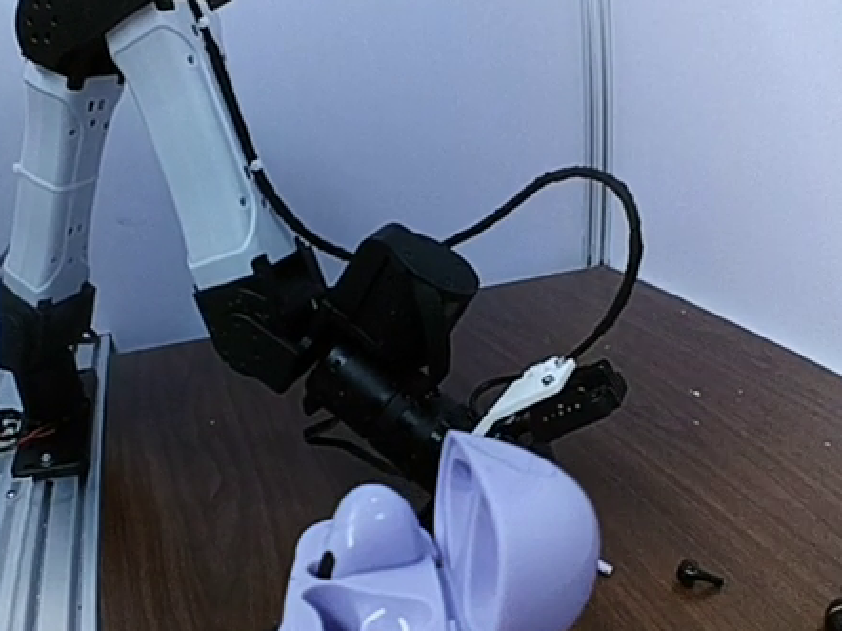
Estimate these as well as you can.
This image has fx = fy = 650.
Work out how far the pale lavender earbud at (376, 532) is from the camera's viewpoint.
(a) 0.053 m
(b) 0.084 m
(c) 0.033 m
b
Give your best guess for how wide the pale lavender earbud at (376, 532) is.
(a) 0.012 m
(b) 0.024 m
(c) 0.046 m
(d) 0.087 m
a
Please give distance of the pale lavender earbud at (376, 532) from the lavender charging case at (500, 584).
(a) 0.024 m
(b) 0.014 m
a
